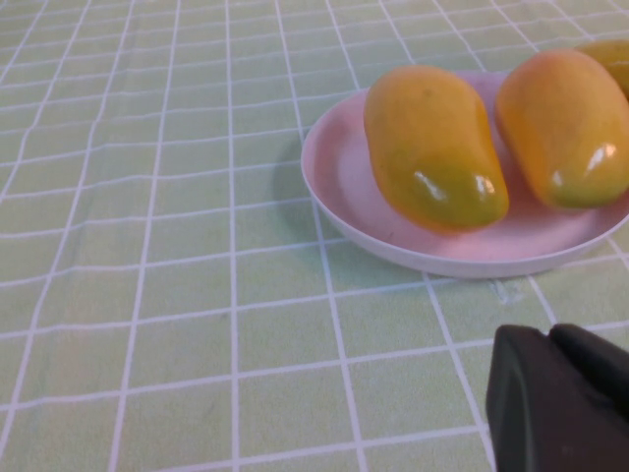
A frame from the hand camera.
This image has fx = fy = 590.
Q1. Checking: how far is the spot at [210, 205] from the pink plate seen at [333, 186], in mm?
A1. Roughly 75 mm.

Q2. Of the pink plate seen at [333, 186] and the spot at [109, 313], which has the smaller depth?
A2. That's the spot at [109, 313].

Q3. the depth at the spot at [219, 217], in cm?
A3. Approximately 34.8 cm.

